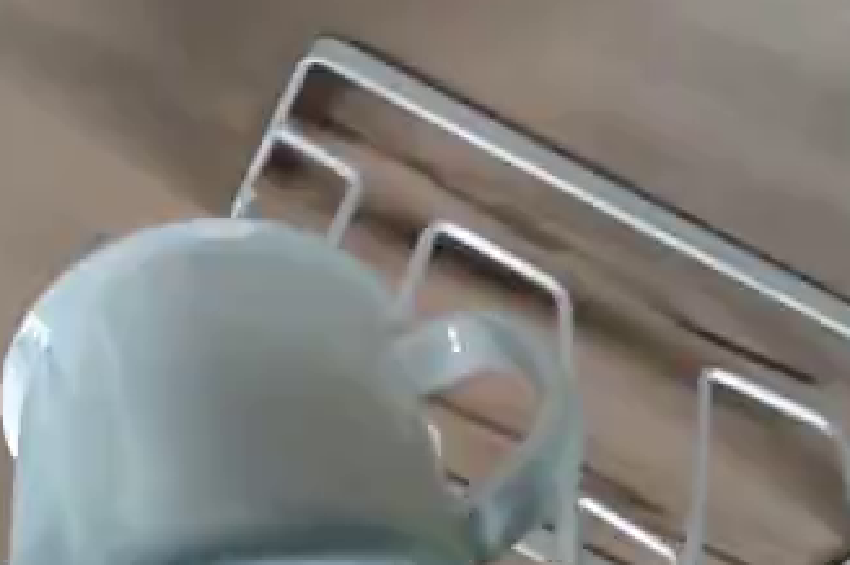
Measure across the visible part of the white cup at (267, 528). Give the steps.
Real span ≈ 7.4 cm
Edges: (13, 533), (537, 524)
Span in the image = √((537 - 13)² + (533 - 524)²) = 524 px
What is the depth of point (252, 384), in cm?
13.8
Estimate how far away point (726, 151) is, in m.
0.27
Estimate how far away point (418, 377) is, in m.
0.16
